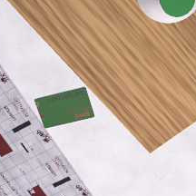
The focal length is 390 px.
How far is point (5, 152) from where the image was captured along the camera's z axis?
1440mm

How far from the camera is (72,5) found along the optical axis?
1.834 ft

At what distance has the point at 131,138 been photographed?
2.102 feet

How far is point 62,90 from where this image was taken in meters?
0.614

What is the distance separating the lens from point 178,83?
596 millimetres
